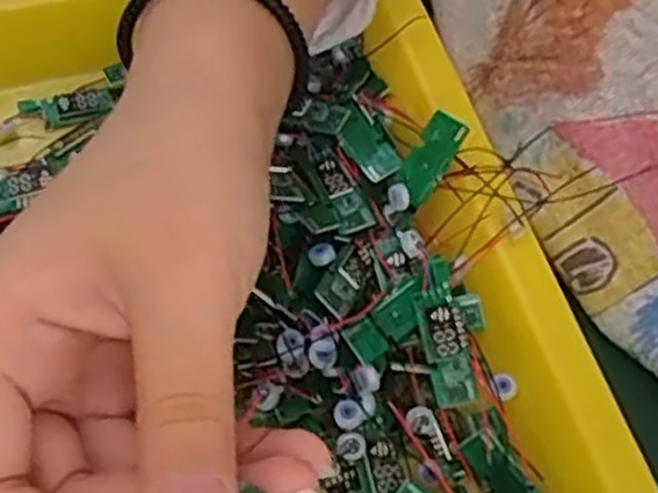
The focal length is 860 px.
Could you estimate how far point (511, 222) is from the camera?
0.892 ft

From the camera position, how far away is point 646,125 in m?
0.262

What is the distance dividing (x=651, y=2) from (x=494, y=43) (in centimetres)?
7.1

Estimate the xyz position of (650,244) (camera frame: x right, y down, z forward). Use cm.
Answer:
(9.7, -0.1, 27.8)

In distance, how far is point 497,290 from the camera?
276mm

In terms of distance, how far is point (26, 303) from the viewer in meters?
0.158

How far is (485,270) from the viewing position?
0.907ft

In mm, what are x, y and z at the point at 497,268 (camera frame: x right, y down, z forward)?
(51, 7, 275)

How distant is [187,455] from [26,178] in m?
0.139

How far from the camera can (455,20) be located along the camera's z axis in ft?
1.074

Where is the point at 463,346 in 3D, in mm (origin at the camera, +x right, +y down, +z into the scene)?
(38, 29, 260)

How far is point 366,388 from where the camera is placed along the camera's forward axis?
9.99 inches

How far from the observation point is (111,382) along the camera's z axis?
186 millimetres

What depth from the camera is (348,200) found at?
0.276 meters
